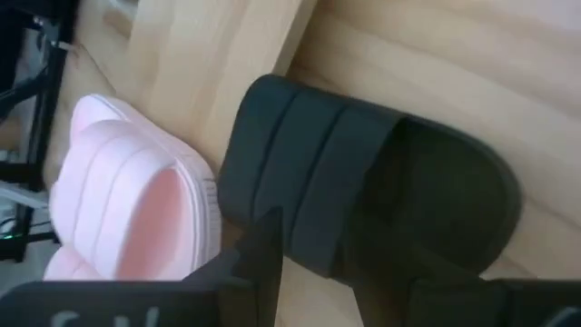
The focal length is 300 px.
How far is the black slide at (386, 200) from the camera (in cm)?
13.5
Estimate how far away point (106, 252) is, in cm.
17.6
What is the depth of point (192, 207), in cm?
17.3
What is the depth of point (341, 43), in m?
0.20
